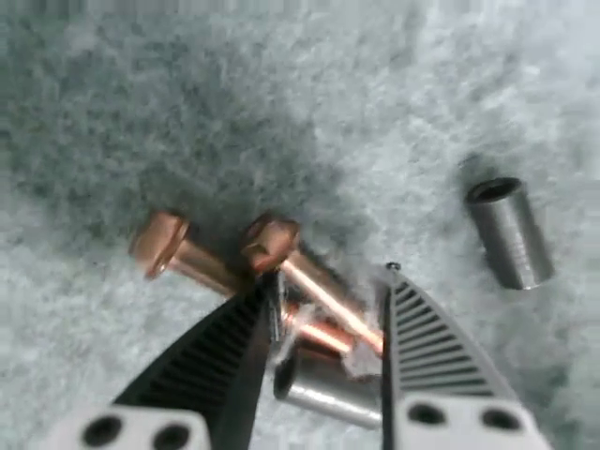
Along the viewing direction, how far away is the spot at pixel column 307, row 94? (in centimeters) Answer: About 12 cm
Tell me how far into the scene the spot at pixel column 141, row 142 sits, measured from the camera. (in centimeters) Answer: About 11 cm
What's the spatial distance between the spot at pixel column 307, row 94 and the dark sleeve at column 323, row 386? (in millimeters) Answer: About 86 mm
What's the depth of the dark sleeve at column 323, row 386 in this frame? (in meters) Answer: About 0.13 m
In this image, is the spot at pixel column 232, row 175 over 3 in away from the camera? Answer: Yes
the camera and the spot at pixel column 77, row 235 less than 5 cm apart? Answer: No
